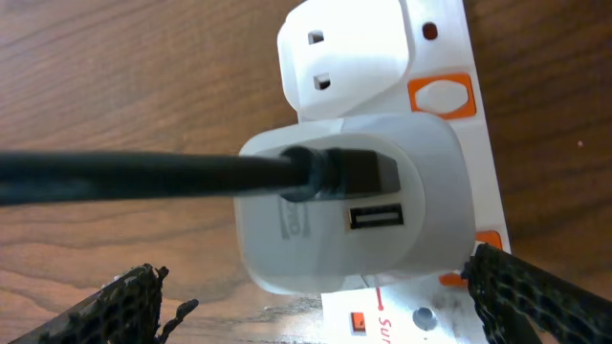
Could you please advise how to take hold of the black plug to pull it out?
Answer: Grip the plug body, not the cable
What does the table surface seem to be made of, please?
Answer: Wood
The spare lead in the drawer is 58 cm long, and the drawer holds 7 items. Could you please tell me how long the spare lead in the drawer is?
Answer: 58 cm
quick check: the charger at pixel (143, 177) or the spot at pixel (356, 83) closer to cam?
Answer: The charger at pixel (143, 177) and the spot at pixel (356, 83) differ in depth, and the closer of them is the charger at pixel (143, 177).
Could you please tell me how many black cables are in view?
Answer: One
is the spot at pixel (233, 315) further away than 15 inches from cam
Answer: no
